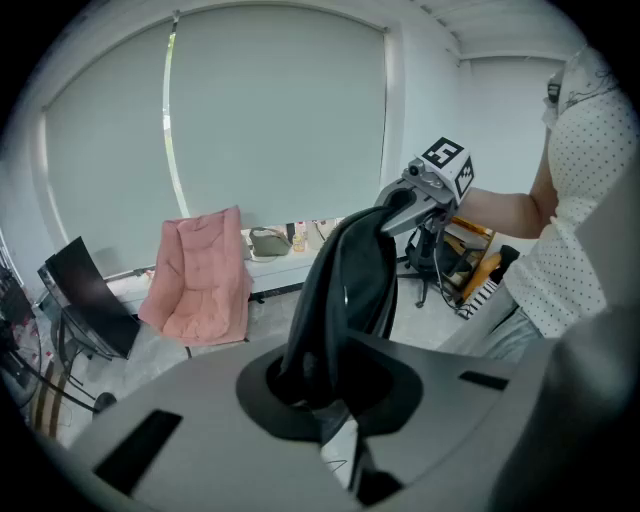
Q1. Estimate the distance that separates point 421,254 and point 302,189. Give it in cm. Roughly is fine.
A1. 117 cm

Q2. How do point 243,212 and point 419,156 compare, which is closer to the camera?
A2. point 419,156

Q3. Checking: how far is point 378,161 from my camera right now, in cm? Roughly is fine.
A3. 124 cm

Q4. Camera distance of point 421,254, in cm? Roughly is fine.
A4. 119 cm

